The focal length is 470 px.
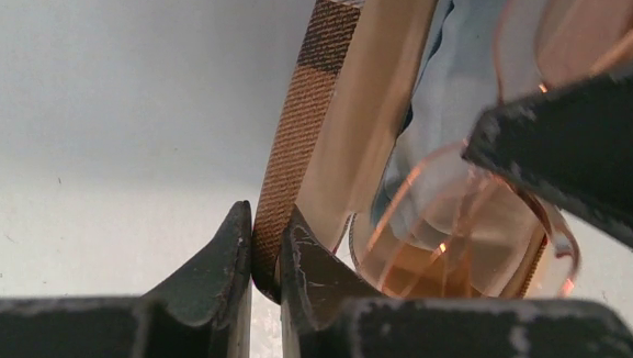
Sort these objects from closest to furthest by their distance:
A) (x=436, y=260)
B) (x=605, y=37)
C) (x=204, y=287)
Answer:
(x=204, y=287), (x=605, y=37), (x=436, y=260)

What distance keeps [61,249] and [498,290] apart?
0.571ft

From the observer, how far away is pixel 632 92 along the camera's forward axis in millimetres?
94

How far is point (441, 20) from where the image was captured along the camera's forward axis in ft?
0.565

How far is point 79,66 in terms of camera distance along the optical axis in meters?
0.183

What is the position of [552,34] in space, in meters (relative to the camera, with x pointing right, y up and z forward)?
(0.074, 0.046, 0.153)

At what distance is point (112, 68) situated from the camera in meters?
0.184

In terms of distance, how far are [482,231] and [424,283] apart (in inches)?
1.10

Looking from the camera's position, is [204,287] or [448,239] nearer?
[204,287]

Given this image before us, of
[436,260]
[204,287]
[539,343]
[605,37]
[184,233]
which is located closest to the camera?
[539,343]

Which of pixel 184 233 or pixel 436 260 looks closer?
pixel 436 260

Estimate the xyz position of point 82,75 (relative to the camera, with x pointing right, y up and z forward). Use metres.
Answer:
(-0.096, 0.043, 0.183)

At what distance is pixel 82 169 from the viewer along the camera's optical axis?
190mm

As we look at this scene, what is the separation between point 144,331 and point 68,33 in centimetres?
18.6

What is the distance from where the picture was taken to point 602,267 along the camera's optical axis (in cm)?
20.7

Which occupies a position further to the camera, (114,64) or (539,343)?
(114,64)

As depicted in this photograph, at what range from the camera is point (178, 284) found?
0.275ft

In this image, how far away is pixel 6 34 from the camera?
17.9cm

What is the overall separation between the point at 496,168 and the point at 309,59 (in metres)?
0.050

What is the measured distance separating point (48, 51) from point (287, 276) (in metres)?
0.155

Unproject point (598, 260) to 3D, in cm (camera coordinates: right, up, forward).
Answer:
(11.6, -3.3, 20.7)

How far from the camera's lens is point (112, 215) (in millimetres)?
194

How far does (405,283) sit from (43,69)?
16.6 cm
